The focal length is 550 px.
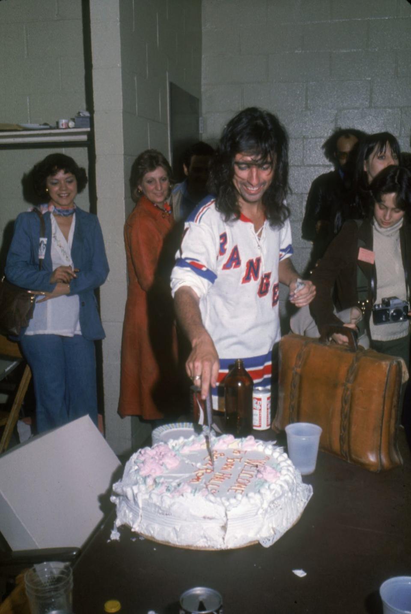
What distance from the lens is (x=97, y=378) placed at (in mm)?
3822

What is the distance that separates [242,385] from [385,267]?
42.4 inches

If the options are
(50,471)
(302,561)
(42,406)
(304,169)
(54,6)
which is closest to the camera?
(302,561)

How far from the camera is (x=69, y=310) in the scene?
3.15 meters

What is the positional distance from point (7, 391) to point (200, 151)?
215cm

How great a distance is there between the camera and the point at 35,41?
397 cm

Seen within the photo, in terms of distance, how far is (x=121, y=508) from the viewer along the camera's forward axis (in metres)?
1.22

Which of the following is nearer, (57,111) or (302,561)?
(302,561)

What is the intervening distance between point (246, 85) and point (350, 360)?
385 centimetres

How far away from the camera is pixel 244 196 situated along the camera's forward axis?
186cm

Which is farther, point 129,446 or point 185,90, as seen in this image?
point 185,90

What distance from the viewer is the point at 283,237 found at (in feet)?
6.85

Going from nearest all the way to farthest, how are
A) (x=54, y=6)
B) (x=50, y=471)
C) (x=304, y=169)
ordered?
(x=50, y=471)
(x=54, y=6)
(x=304, y=169)

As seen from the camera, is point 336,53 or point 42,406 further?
point 336,53

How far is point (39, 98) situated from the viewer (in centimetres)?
405

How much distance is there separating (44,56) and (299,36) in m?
2.10

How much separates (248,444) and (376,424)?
0.34 meters

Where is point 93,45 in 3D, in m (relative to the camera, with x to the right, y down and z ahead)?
(-0.64, -1.50, 3.14)

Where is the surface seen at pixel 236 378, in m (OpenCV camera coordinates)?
(0.10, 0.22, 1.71)

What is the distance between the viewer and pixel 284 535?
3.90 feet

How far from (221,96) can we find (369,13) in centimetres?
136

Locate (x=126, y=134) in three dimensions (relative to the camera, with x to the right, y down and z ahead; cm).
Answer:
(-47, -101, 321)

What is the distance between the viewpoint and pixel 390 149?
2898 mm
